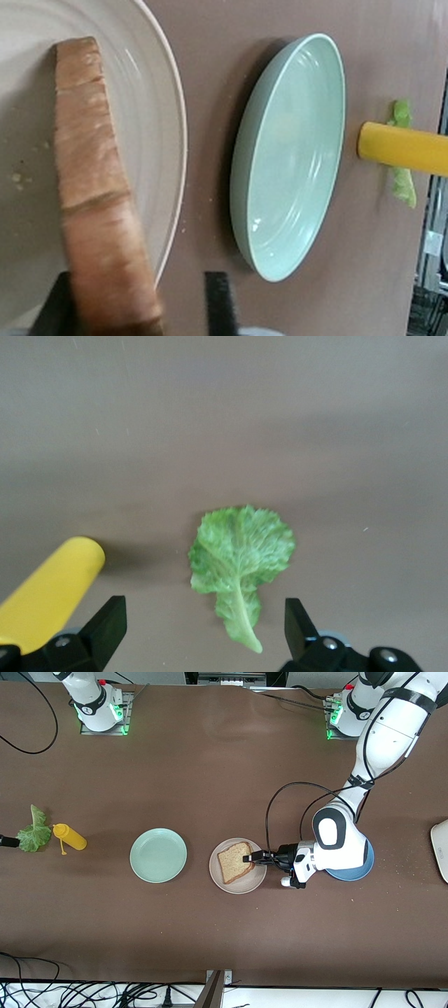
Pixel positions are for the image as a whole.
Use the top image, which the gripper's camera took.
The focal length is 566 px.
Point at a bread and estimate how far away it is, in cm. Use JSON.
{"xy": [109, 245], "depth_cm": 14.9}
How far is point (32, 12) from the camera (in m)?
0.218
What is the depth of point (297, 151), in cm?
50.2
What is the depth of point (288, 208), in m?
0.501
